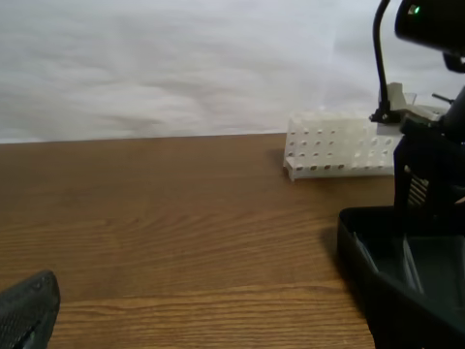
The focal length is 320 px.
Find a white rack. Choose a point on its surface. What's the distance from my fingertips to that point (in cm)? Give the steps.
Where the fingertips would meet: pixel (209, 291), depth: about 9.6 cm
White rack: pixel (331, 146), depth: about 47.1 cm
Forward = object depth - fingertip depth = 47.1 - 9.6 = 37.5 cm
Right of the fingertips: about 18.4 cm
Down from the fingertips: about -7.8 cm
Straight-line distance = sqrt(forward^2 + right^2 + down^2) = sqrt(37.5^2 + 18.4^2 + (-7.8)^2) = 42.5 cm
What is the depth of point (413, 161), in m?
0.28
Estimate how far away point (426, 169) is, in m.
0.27
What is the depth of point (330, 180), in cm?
48.8
